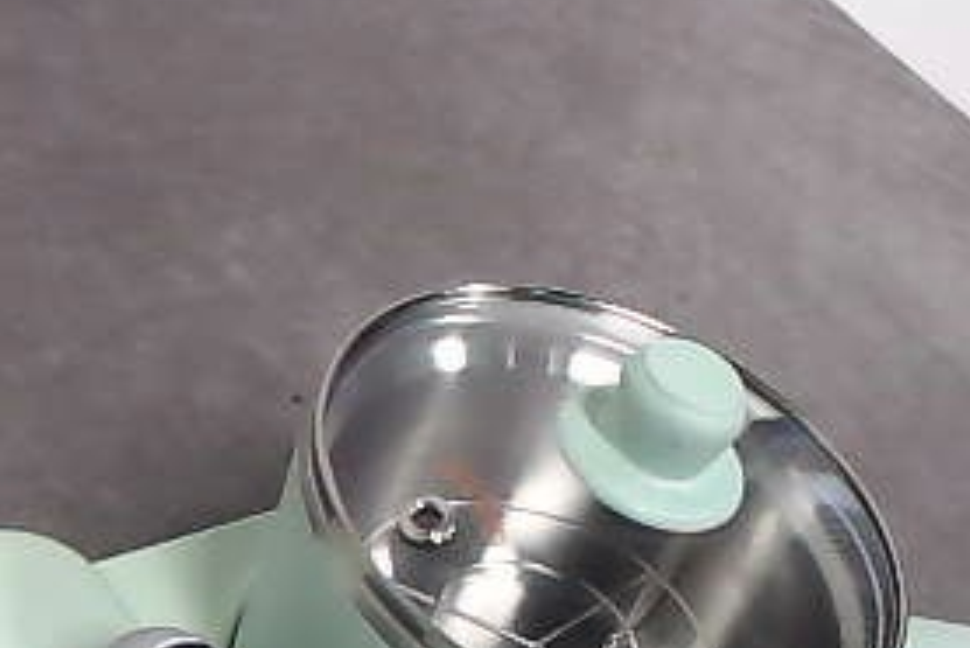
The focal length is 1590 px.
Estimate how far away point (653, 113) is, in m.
0.869
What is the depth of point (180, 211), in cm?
64.4
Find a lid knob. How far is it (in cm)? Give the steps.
Pixel: (649, 436)
Endpoints: (621, 372), (727, 521)
Apparent span = sqrt((727 - 621)^2 + (521 - 372)^2) = 183 px
Actual span: about 4.3 cm
Distance from the camera = focal length * actual span / apparent span = 1590 * 4.3 / 183 = 37.4 cm
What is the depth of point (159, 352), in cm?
58.3
